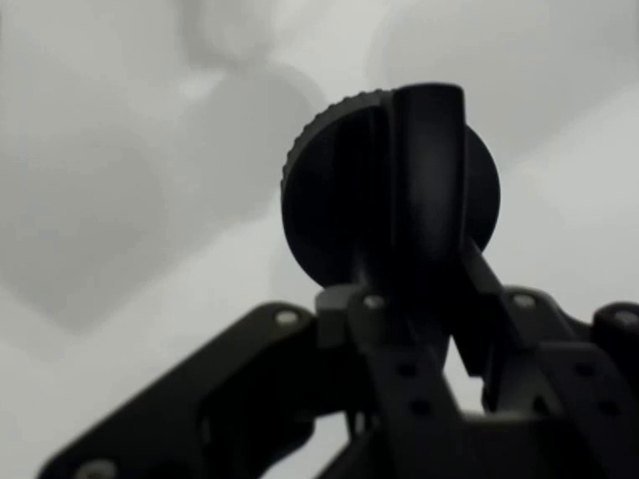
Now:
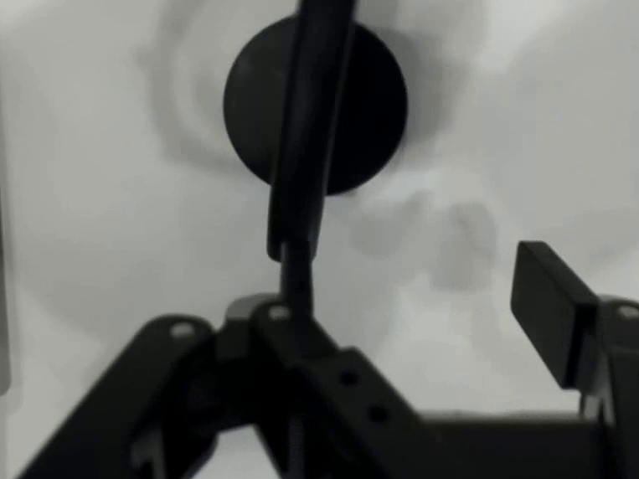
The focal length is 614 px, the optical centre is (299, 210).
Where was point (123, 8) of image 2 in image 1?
[104, 19]
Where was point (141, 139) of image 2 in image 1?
[103, 115]
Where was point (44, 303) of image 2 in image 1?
[5, 227]
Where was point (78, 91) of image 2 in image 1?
[59, 73]
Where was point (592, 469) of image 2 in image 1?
on the gripper
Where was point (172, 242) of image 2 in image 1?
[114, 193]
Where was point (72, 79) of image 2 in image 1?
[56, 63]
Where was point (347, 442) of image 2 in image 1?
on the gripper
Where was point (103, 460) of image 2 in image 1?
on the gripper
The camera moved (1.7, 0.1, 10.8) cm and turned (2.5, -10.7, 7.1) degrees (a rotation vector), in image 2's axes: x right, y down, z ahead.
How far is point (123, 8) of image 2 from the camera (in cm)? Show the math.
In image 1: (104, 19)
Lens distortion: small
With the camera's turn undone = (104, 19) rotated by (-2.5, 10.7, -7.1) degrees = (207, 73)
Disparity in x = 207 - 123 = 84 px
Pixels from centre = 207 - 299 = -92 px
Depth = (focal length × move right - pixels from centre × move ahead) / disparity = (614 × 1.7 - (-92) × 10.8) / 84 = (1043.8 - (-993.6)) / 84 = 2037.4 / 84 = 24.3 cm
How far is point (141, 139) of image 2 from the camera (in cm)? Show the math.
In image 1: (103, 115)
Lens distortion: small
With the camera's turn undone = (103, 115) rotated by (-2.5, 10.7, -7.1) degrees = (216, 162)
Disparity in x = 216 - 141 = 75 px
Pixels from centre = 216 - 299 = -83 px
Depth = (focal length × move right - pixels from centre × move ahead) / disparity = (614 × 1.7 - (-83) × 10.8) / 75 = (1043.8 - (-896.4)) / 75 = 1940.2 / 75 = 25.9 cm
